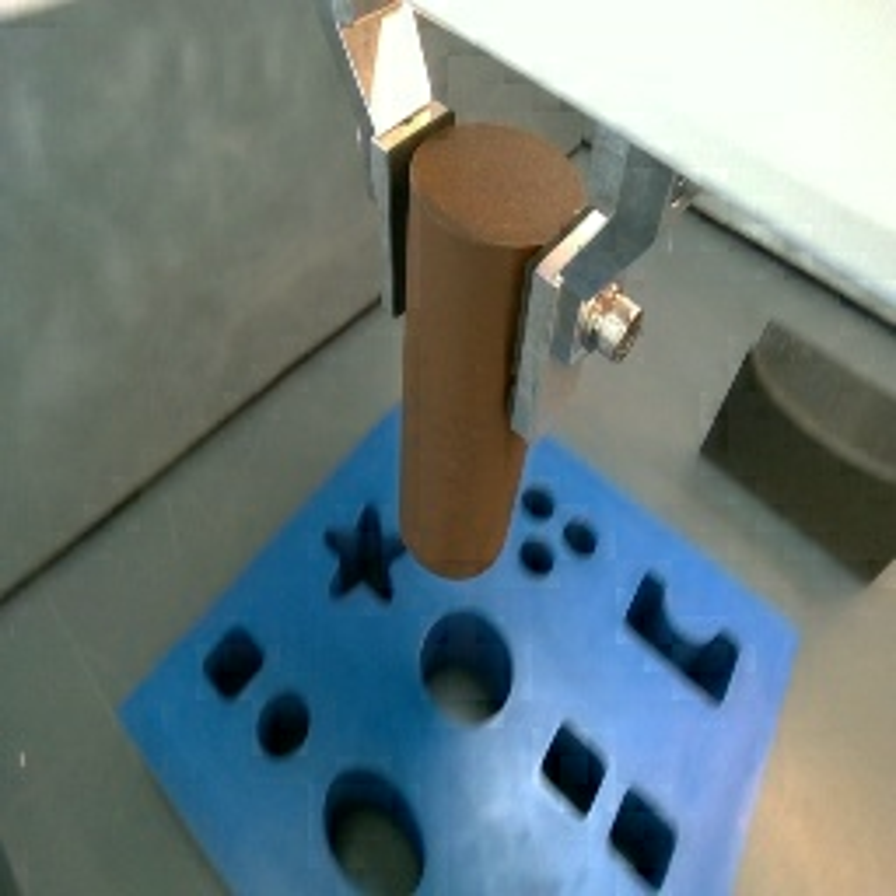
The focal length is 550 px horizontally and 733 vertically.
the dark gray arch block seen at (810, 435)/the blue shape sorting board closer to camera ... the blue shape sorting board
